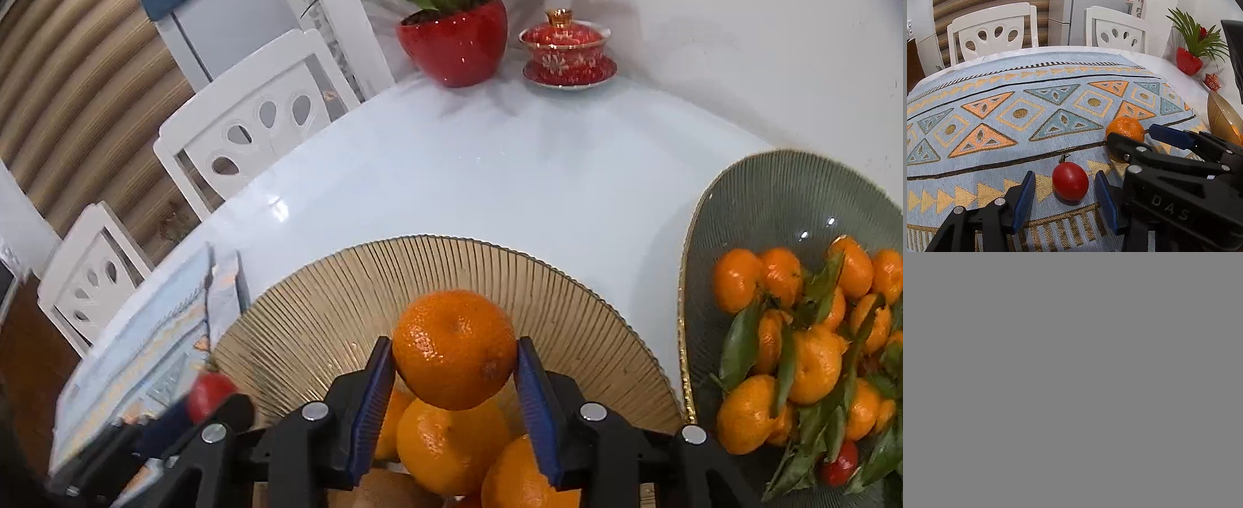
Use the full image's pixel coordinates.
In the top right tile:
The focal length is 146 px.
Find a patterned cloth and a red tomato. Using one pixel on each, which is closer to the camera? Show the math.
Patterned cloth: pixel (1017, 119), depth: about 16.4 cm
Red tomato: pixel (1070, 181), depth: about 10.2 cm
Compare the depths: 10.2 < 16.4
Answer: red tomato
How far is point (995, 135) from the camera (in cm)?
14.9
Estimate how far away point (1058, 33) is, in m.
0.899
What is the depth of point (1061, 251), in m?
0.086
